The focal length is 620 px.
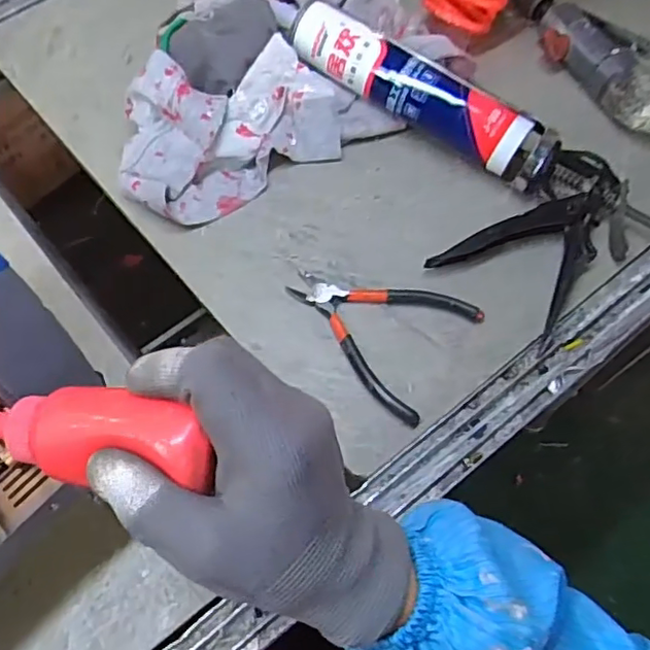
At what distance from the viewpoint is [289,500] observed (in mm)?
223

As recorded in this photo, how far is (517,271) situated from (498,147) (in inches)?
4.25

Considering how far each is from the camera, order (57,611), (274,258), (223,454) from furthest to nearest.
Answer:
(274,258)
(57,611)
(223,454)

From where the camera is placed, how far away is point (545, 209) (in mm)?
544

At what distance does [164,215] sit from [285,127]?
0.142 meters

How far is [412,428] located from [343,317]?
0.350 ft

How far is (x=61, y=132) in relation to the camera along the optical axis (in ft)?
1.958

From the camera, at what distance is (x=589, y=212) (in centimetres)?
54.7

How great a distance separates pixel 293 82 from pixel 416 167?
13.5 cm

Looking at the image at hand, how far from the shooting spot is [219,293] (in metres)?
0.517

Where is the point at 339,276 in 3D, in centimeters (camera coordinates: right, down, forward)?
(1.1, -3.9, 53.1)

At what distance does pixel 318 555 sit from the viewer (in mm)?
235

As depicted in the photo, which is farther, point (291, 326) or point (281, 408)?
point (291, 326)

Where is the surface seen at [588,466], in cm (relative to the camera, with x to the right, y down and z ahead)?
(53.2, 29.2, 128.3)

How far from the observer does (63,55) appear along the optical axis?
2.125ft

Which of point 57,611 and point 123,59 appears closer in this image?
point 57,611

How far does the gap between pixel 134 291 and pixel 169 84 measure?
35.77 inches

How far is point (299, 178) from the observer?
0.576 metres

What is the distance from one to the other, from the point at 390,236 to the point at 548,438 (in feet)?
2.981

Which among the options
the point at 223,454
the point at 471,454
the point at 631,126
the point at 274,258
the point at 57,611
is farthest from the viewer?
the point at 631,126

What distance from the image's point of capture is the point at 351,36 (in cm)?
57.0

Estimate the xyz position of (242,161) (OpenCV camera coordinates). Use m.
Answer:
(-0.076, -0.145, 0.568)

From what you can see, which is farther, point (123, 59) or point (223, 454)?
point (123, 59)
